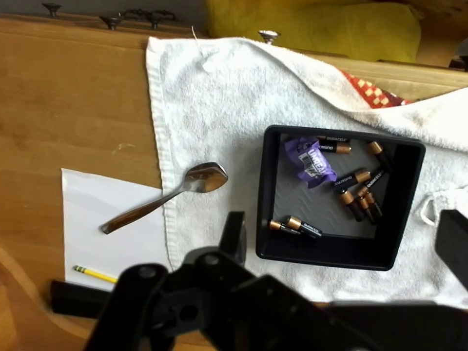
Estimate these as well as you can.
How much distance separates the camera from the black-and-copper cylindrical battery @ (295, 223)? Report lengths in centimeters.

46.1 cm

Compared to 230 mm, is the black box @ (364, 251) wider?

no

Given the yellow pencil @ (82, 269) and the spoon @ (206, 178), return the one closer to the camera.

the spoon

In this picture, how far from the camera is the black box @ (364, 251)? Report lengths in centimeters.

46.1 cm

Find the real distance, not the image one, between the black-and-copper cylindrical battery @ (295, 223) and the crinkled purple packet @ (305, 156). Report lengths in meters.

0.103 m

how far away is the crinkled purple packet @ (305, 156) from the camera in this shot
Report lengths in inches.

15.8 in

